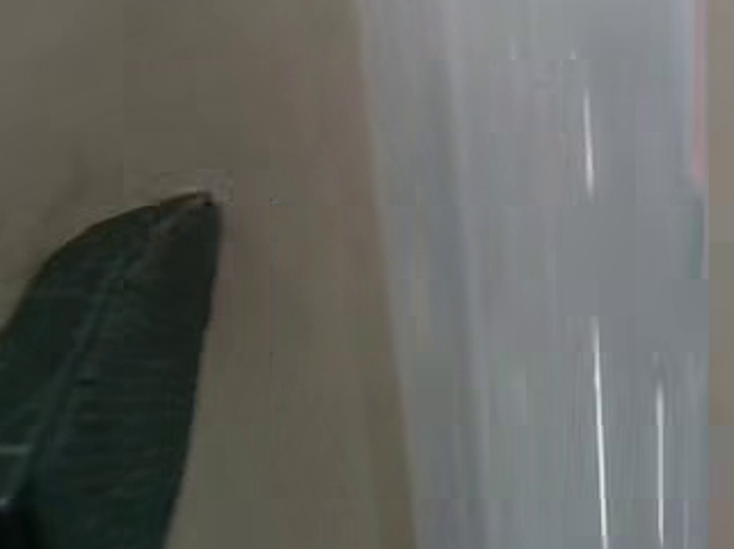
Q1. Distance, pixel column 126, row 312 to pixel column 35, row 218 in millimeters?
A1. 22 mm

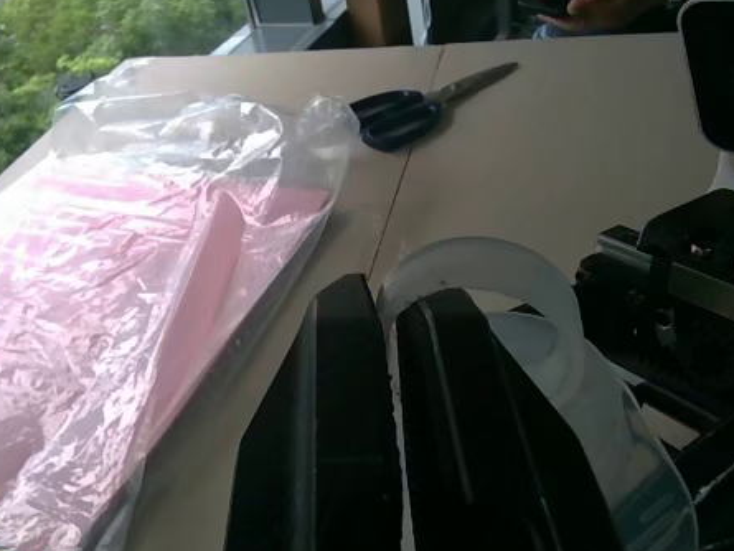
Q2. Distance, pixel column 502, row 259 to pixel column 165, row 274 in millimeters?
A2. 332 mm

